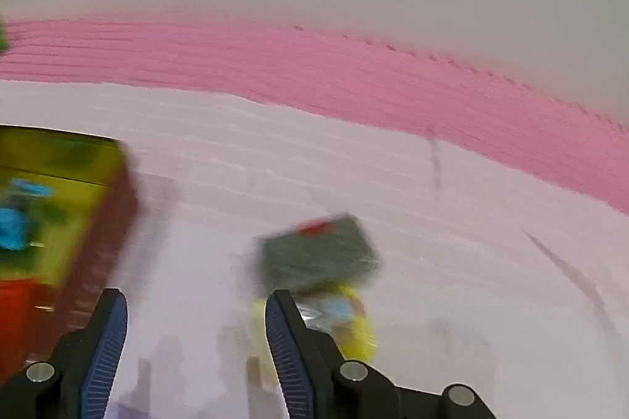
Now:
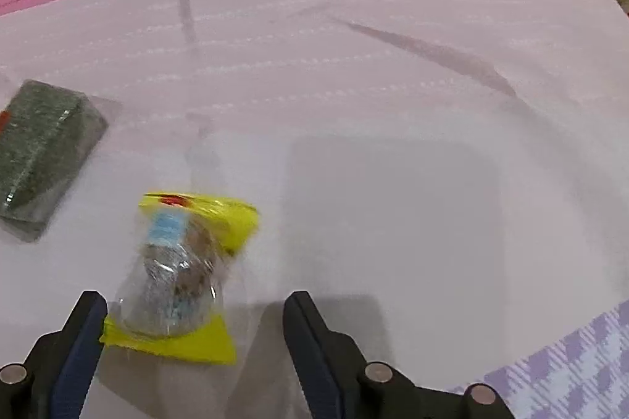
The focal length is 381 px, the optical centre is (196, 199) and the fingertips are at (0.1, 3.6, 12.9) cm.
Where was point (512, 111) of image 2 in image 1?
[597, 318]
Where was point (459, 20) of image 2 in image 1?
[585, 245]
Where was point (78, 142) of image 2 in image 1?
[359, 276]
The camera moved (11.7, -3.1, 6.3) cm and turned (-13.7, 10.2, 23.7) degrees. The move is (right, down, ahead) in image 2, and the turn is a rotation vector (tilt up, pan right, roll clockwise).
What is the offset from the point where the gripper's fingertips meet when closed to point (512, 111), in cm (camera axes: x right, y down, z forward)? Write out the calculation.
In image 1: (597, 318)
Lens distortion: too large to triangulate
Estimated depth ≈ 15.4 cm
Right of the camera ≈ 17.7 cm
Down from the camera ≈ -4.9 cm
Offset = (right, down, depth) − fingertips = (17.7, -4.9, 15.4) − (0.1, 3.6, 12.9) = (17.6, -8.5, 2.5) cm
Between the fingers? no
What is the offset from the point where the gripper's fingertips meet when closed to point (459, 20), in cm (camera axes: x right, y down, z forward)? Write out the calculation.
In image 1: (585, 245)
Lens distortion: too large to triangulate
Estimated depth ≈ 18.4 cm
Right of the camera ≈ 17.2 cm
Down from the camera ≈ -11.7 cm
Offset = (right, down, depth) − fingertips = (17.2, -11.7, 18.4) − (0.1, 3.6, 12.9) = (17.1, -15.3, 5.5) cm
Between the fingers? no
